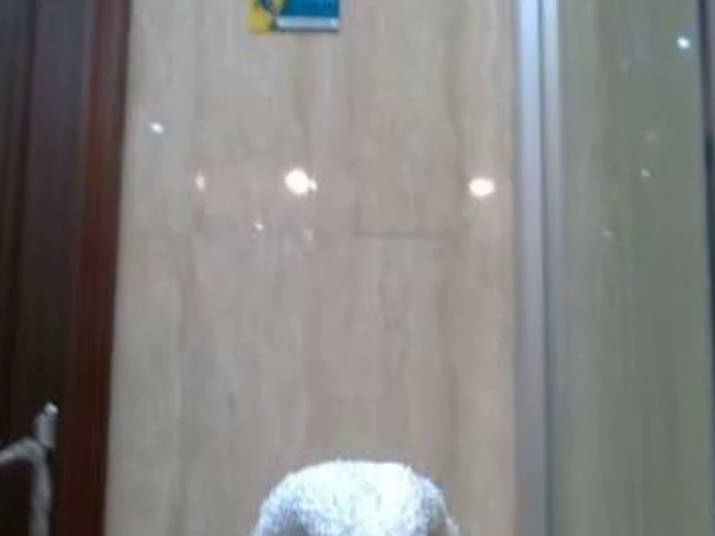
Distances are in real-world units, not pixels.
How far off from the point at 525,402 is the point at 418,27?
1.267ft

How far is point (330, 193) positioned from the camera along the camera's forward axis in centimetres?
83.1

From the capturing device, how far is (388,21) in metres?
0.87

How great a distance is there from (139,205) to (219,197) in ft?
0.33

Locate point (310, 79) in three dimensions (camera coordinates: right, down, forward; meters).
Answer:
(-0.062, -0.181, 0.856)

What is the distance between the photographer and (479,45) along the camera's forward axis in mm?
868

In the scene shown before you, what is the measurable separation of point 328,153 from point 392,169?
8.3 cm

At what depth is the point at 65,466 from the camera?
0.77 meters

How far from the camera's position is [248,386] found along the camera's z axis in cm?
78.8

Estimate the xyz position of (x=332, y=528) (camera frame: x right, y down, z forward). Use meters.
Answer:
(-0.007, 0.053, 0.172)

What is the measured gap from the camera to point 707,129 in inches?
18.04

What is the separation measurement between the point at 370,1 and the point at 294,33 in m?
0.10

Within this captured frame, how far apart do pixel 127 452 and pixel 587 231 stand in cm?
59.1

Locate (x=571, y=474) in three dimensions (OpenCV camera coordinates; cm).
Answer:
(24.2, 17.6, 73.7)

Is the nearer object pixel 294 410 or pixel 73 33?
pixel 294 410

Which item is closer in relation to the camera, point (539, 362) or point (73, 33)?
point (539, 362)

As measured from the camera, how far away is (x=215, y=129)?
2.764 ft

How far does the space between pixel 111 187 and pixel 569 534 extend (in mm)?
628

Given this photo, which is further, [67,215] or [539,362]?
[67,215]

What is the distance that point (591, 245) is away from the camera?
79.6 cm

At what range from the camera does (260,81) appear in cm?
85.4
